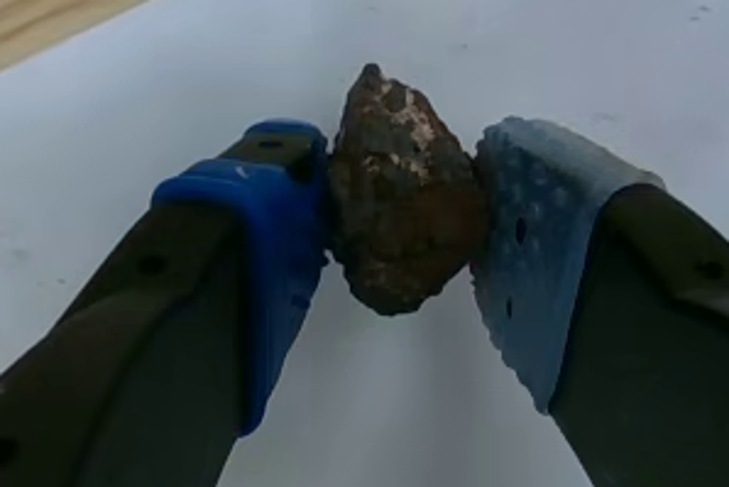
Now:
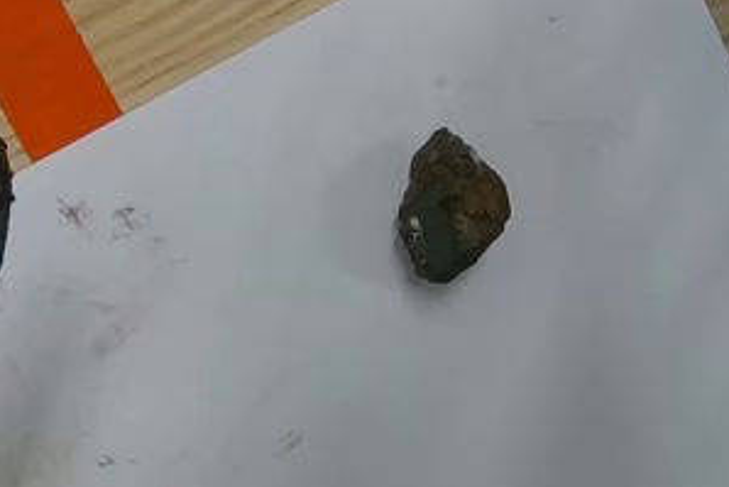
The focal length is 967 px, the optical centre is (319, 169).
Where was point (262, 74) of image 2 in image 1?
[195, 30]
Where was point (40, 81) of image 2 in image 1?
out of view
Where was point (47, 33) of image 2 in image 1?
out of view
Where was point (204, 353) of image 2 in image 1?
hidden
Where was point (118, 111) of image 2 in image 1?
out of view
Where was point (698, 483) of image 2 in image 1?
out of view
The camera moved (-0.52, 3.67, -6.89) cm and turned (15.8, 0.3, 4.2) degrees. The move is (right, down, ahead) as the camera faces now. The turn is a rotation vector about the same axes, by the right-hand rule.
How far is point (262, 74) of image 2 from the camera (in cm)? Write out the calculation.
In image 1: (195, 30)
Lens distortion: small
Without the rotation = (195, 30) rotated by (-15.8, -0.3, -4.2) degrees = (190, 308)
Disparity in y = 308 - 74 = 234 px
Pixels from centre = 308 - 169 = 139 px
Depth = (focal length * move down - pixels from centre * move ahead) / disparity = (967 * 3.67 - 139 * (-6.89)) / 234 = (3548.89 - (-957.71)) / 234 = 4506.6 / 234 = 19.3 cm
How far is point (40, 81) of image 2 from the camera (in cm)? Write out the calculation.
In image 1: out of view, so can't triangulate
Estimated depth: about 18.7 cm
